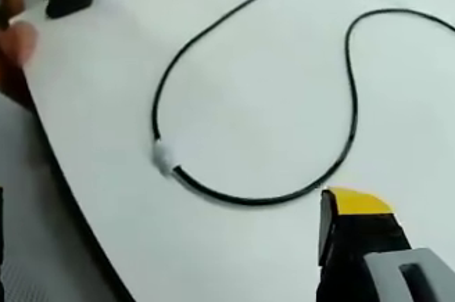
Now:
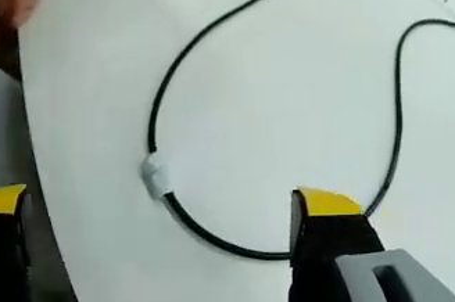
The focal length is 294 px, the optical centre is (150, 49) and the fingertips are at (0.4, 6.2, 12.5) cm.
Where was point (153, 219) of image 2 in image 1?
[167, 190]
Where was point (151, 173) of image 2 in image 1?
[161, 156]
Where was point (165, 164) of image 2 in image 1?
[170, 145]
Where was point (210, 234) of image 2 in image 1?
[216, 192]
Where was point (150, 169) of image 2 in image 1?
[159, 153]
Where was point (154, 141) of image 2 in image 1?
[158, 132]
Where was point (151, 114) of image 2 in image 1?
[152, 113]
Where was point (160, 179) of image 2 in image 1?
[168, 158]
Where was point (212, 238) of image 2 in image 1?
[219, 195]
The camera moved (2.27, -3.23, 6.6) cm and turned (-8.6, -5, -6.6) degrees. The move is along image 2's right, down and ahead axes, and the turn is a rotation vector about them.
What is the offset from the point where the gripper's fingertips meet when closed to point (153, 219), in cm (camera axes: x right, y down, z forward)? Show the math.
In image 1: (167, 190)
Lens distortion: too large to triangulate
Estimated depth ≈ 18.8 cm
Right of the camera ≈ 0.2 cm
Down from the camera ≈ 12.4 cm
From the fingertips = (right, down, depth) − fingertips = (0.2, 12.4, 18.8) − (0.4, 6.2, 12.5) = (-0.2, 6.2, 6.3) cm
Would the fingertips close on that exact spot? no
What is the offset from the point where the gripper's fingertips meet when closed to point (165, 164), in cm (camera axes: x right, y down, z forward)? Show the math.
In image 1: (170, 145)
Lens distortion: small
With the camera's turn undone = (170, 145) rotated by (8.6, 5, 6.6) degrees = (186, 102)
Shift in y = 102 − 164 = -62 px
Pixels from centre = 102 − 49 = 53 px
Depth = (focal length × move down − pixels from centre × move ahead) / shift = (294 × (-3.23) − 53 × 6.6) / (-62) = (-949.62 − 349.8) / (-62) = -1299.42 / (-62) = 21.0 cm
Right of the camera ≈ 1.2 cm
Down from the camera ≈ 8.7 cm
From the fingertips = (right, down, depth) − fingertips = (1.2, 8.7, 21.0) − (0.4, 6.2, 12.5) = (0.8, 2.5, 8.5) cm
Would the fingertips close on that exact spot? no
